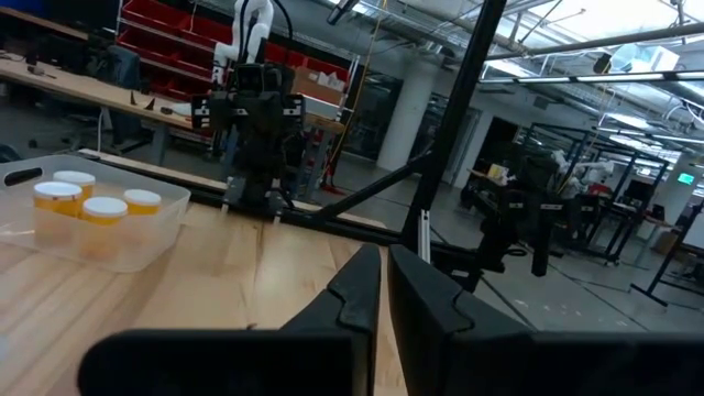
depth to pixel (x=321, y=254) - 0.677 m.
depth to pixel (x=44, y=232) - 0.411 m.
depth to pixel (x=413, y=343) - 0.078 m.
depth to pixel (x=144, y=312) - 0.382 m.
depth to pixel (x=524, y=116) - 5.326 m.
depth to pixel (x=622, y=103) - 5.163 m.
